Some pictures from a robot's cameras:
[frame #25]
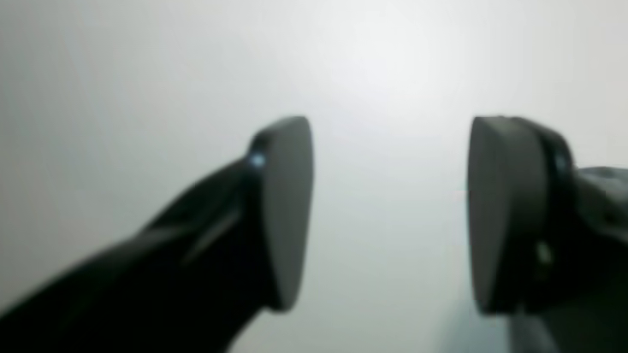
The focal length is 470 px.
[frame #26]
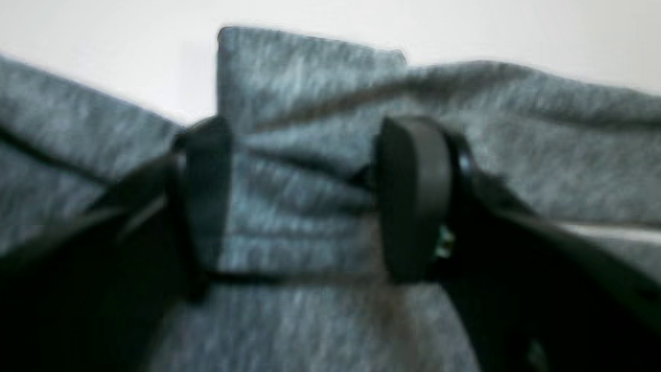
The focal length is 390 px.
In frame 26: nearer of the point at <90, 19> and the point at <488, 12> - The point at <90, 19>.
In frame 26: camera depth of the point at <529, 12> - 19.6 centimetres.
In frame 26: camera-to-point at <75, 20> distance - 13.2 centimetres.
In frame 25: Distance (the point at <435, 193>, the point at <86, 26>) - 21.3 centimetres.
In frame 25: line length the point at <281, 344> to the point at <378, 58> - 14.2 centimetres.
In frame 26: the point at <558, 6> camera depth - 20.4 centimetres.
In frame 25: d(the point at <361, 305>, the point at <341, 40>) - 13.2 centimetres.
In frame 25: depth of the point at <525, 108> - 20.4 centimetres.
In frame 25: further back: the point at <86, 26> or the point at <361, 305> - The point at <86, 26>.
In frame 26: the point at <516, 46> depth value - 18.6 centimetres.
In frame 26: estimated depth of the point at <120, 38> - 13.4 centimetres.
